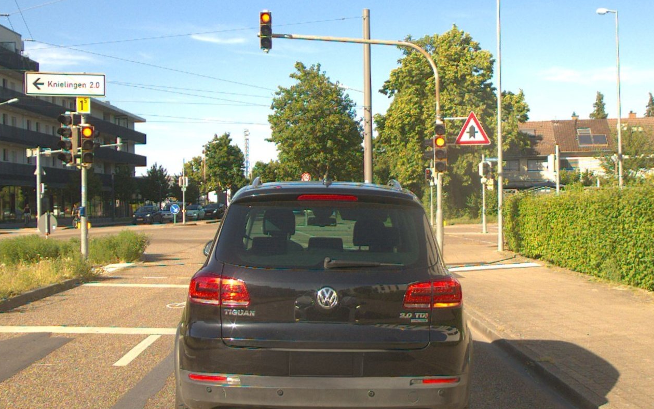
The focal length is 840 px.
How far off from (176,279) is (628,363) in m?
11.2

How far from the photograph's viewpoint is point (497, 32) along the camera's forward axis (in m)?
23.5

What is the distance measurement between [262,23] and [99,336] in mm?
11180

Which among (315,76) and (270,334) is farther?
(315,76)

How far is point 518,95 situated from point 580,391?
46099 mm

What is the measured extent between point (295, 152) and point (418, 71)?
20242 mm

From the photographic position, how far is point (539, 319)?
1055 centimetres

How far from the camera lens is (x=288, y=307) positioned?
15.3 feet

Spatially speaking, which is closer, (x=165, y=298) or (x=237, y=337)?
(x=237, y=337)

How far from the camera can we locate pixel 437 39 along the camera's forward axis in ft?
172

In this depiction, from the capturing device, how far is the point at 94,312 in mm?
11683

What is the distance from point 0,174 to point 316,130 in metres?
25.5

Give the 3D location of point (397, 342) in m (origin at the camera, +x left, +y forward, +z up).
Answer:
(-0.39, 4.66, -0.73)

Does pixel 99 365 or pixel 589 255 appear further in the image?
pixel 589 255

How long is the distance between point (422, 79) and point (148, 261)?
32.5 meters

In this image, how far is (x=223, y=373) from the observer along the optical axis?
15.1 feet

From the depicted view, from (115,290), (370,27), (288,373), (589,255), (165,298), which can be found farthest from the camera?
(370,27)

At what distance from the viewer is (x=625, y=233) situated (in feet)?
46.2

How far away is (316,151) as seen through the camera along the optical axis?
69594 millimetres

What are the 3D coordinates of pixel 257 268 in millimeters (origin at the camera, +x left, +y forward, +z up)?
(388, 4695, -339)

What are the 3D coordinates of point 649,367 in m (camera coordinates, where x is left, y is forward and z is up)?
(-2.84, 7.34, -1.37)

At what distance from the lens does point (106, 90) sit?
19.5m

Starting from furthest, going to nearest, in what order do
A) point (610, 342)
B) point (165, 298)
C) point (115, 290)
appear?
point (115, 290)
point (165, 298)
point (610, 342)
